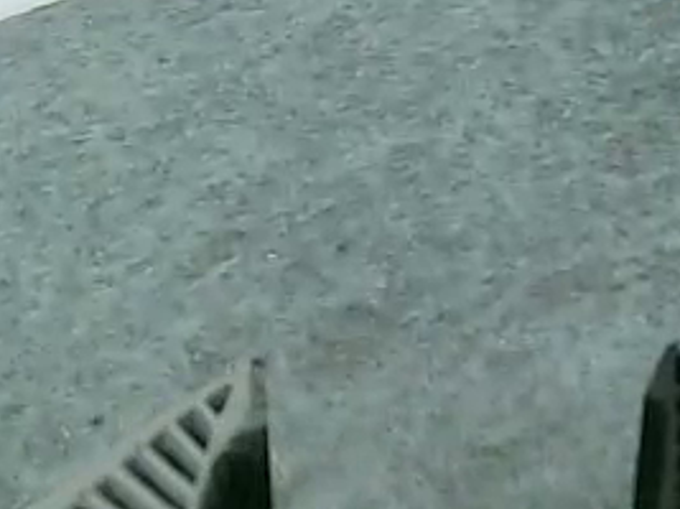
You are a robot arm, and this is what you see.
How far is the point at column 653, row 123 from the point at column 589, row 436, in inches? 4.3 inches.
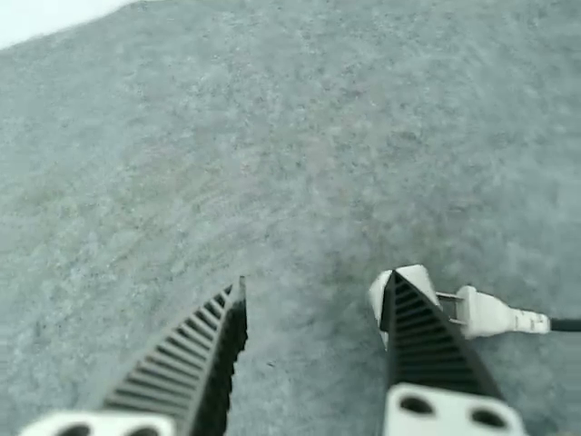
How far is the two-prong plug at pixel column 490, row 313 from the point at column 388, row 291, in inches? 3.9 inches.
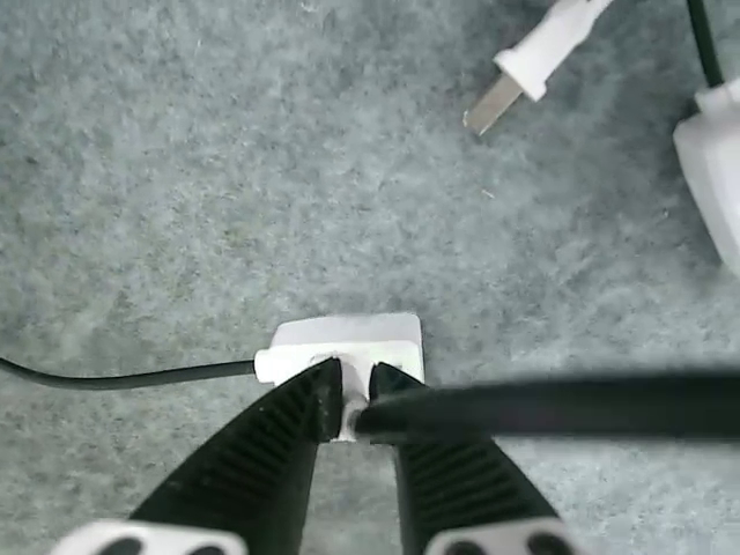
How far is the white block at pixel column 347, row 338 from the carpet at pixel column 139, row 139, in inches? 3.4 inches.
